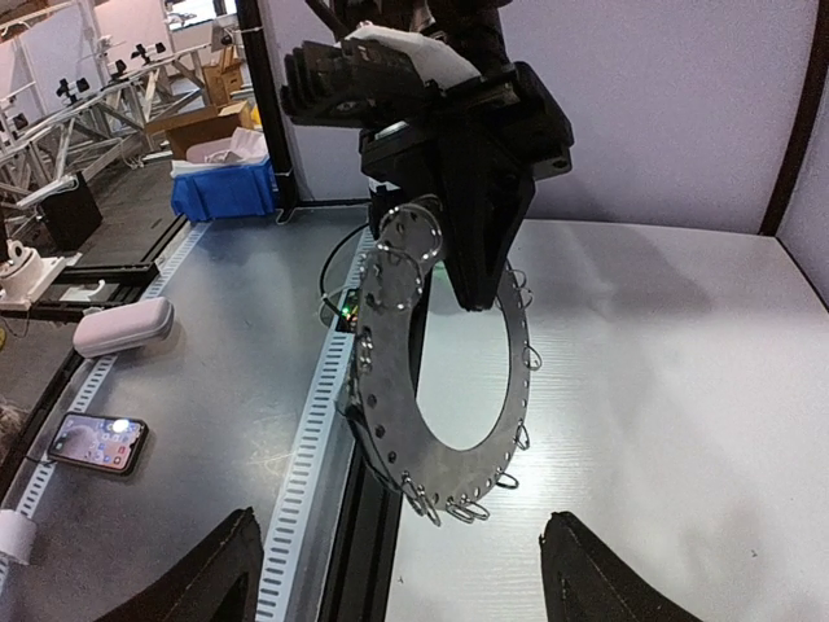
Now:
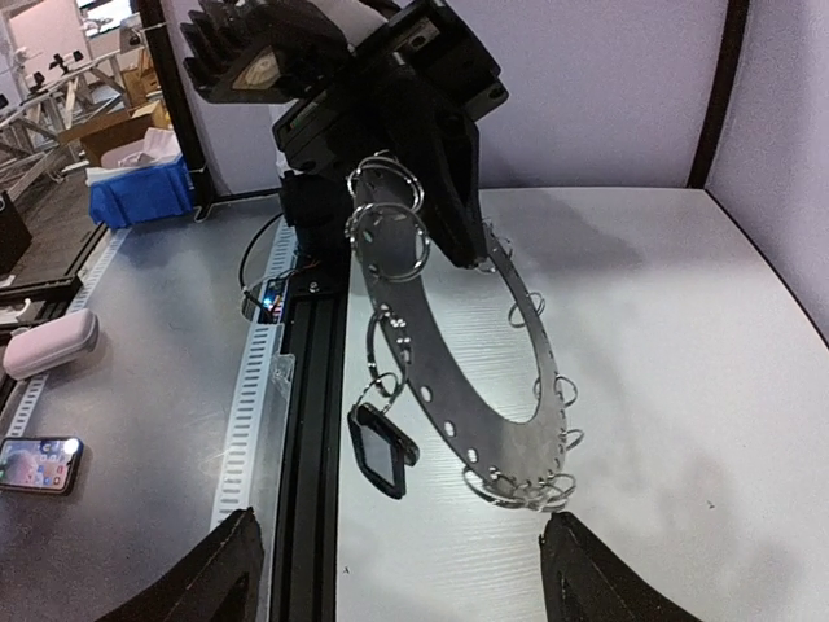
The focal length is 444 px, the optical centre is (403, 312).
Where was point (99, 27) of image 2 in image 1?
[182, 22]
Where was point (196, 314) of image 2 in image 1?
[273, 315]
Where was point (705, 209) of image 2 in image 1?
[775, 258]
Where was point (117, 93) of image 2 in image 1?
[196, 87]
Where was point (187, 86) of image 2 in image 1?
[279, 91]
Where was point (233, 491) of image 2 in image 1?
[297, 492]
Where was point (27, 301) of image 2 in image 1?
[102, 282]
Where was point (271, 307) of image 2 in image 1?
[349, 316]
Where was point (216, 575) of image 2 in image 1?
on the gripper
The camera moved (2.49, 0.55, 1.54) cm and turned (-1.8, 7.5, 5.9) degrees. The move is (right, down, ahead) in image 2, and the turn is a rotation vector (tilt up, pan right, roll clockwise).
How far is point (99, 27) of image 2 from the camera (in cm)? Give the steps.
In image 1: (182, 22)
Lens distortion: too large to triangulate
Estimated depth ≈ 319.6 cm
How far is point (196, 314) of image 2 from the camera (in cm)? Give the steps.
In image 1: (273, 315)
Lens distortion: too large to triangulate
Estimated depth ≈ 58.2 cm
